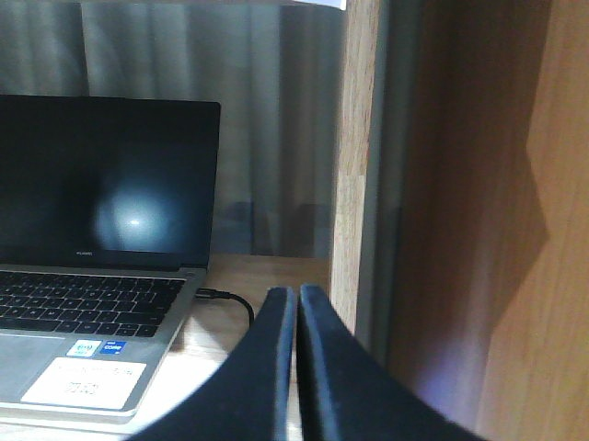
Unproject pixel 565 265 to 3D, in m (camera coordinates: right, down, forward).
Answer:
(0.192, 0.042, 0.326)

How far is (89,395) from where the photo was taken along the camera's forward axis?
1.153 ft

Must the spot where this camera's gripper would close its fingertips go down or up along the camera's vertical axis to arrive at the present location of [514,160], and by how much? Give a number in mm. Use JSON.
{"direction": "up", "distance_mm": 69}

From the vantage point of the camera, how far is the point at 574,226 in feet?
1.05

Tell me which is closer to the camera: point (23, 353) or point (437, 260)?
point (23, 353)

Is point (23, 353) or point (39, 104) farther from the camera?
point (39, 104)

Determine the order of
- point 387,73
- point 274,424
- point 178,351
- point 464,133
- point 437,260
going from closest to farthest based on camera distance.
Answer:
point 274,424, point 178,351, point 464,133, point 437,260, point 387,73

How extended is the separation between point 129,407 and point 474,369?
0.33 m

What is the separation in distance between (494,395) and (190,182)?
0.40 meters

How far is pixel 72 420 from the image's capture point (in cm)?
34.5

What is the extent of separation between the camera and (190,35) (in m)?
0.64

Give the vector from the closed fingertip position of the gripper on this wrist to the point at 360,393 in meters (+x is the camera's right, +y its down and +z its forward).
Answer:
(0.010, -0.001, -0.050)

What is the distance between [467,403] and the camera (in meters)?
0.48

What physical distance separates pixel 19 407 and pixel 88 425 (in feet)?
0.17

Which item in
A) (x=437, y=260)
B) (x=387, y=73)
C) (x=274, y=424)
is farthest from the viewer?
(x=387, y=73)

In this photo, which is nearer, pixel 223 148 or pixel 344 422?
pixel 344 422

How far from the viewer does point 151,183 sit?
0.56 metres

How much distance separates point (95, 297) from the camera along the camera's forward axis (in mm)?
485

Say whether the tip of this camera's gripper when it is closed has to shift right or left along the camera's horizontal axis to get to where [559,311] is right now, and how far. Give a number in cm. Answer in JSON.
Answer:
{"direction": "right", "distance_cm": 19.2}

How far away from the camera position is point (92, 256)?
55.4 centimetres

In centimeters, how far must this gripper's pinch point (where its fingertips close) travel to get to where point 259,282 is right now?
44.2

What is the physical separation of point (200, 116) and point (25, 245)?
265 millimetres

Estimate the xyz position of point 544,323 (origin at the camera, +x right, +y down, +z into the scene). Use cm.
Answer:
(19.0, 9.0, 34.9)

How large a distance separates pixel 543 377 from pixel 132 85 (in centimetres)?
60.3

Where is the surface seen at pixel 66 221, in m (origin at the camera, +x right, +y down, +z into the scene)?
(-0.281, 0.020, 0.560)

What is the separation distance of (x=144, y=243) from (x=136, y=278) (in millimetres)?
51

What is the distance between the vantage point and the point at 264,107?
0.67 meters
